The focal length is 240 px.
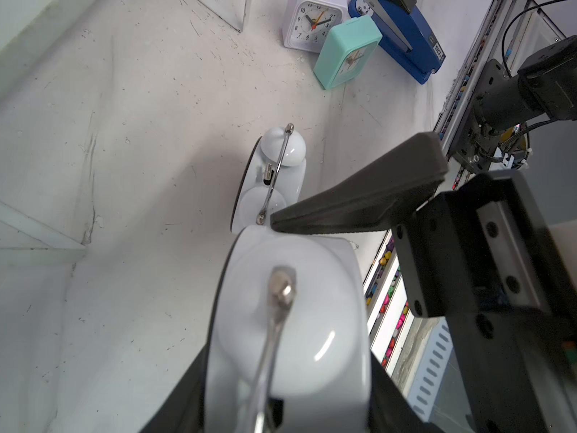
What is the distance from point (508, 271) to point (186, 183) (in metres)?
0.255

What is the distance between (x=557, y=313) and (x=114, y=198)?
30.4cm

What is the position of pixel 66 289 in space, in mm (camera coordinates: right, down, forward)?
(-195, 60, 215)

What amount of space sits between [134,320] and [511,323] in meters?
0.269

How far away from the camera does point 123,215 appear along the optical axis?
0.234 m

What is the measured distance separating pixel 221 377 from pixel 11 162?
0.283 m

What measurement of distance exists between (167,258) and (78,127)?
0.470 feet

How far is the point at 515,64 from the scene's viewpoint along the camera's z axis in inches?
17.12

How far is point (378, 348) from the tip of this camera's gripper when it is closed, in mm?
251

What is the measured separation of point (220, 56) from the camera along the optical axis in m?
0.280

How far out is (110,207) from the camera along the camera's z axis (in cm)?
23.2

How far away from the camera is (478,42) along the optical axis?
42.0 centimetres

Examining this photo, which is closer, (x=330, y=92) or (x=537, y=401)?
(x=537, y=401)

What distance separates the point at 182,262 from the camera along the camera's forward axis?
245 mm

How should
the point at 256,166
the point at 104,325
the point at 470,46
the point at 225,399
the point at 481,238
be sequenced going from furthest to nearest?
the point at 470,46
the point at 104,325
the point at 256,166
the point at 481,238
the point at 225,399

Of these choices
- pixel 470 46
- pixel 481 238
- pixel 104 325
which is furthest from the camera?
pixel 470 46

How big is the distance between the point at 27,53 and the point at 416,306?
20.4cm

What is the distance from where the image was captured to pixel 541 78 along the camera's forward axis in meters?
0.276

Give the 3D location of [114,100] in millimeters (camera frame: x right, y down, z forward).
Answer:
(-174, -109, 243)

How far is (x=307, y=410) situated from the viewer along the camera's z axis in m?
0.063

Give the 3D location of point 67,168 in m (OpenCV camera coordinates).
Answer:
(-0.204, -0.042, 0.225)

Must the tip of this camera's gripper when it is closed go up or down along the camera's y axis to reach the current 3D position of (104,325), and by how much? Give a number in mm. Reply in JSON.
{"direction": "down", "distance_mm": 43}

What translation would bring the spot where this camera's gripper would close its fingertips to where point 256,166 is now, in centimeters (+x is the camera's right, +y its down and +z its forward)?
(-2.5, -8.6, 9.2)

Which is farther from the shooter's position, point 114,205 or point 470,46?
point 470,46

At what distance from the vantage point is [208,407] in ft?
0.209

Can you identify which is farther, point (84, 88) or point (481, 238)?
point (84, 88)

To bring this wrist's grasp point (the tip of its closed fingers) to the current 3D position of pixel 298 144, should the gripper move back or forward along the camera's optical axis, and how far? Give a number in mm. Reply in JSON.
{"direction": "forward", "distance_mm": 94}
